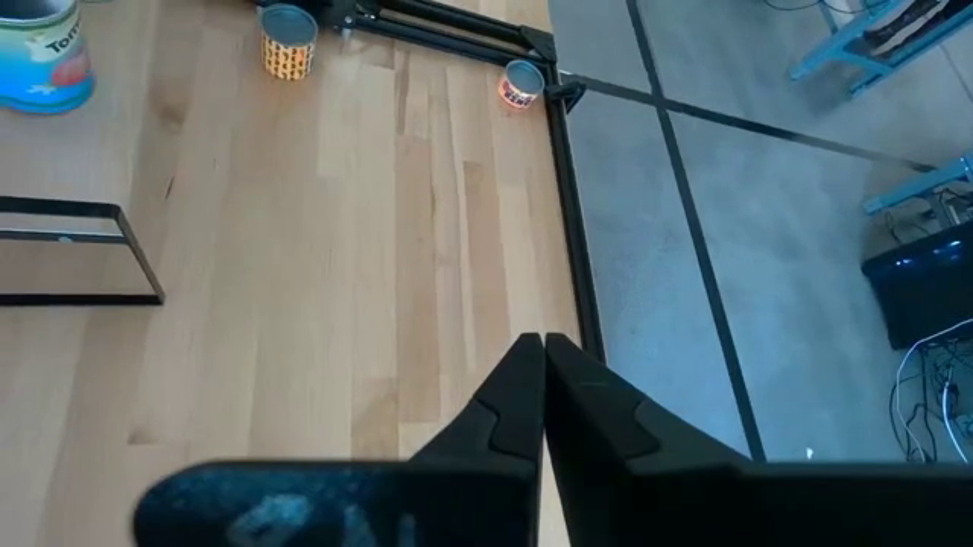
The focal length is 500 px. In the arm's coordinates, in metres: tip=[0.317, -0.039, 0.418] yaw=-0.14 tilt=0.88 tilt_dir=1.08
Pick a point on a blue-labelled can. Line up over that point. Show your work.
Blue-labelled can: at (46, 66)
Spot straight below the gripper: (326, 469)
Error right in the image ≈ -0.228 m
Error up in the image ≈ 0.223 m
Image right, in the arm's axes = (cos(yaw), sin(yaw)) = (cos(-0.14), sin(-0.14)) = (0.990, -0.140)
Image up, in the arm's axes = (-sin(yaw), cos(yaw)) = (0.140, 0.990)
Move = error right × image right + error up × image up = -0.228 × (0.990, -0.140) + 0.223 × (0.140, 0.990) = (-0.195, 0.253) m
Goal = tip + move = (0.317, -0.039) + (-0.195, 0.253) = (0.122, 0.214) m
Length of the move = √((-0.195)² + 0.253²) = 0.319 m
Lined up before moving (within 0.02 m)? 0.319 ≥ 0.02, so no
